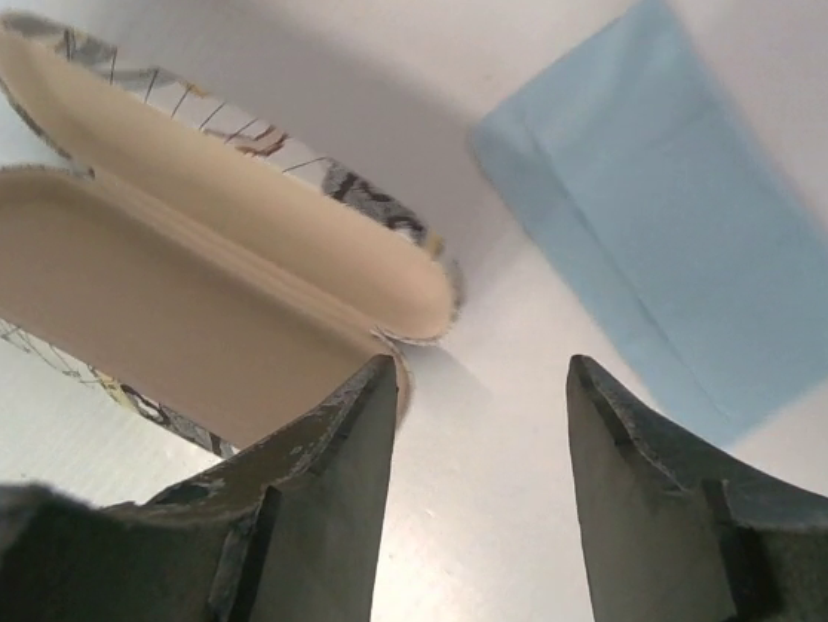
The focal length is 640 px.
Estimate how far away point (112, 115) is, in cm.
18.9
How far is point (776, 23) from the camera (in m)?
0.208
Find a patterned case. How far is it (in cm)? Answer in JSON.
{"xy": [166, 279], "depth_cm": 20.9}
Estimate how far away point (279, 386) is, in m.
0.193
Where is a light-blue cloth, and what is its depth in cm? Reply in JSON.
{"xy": [678, 214], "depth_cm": 21.4}
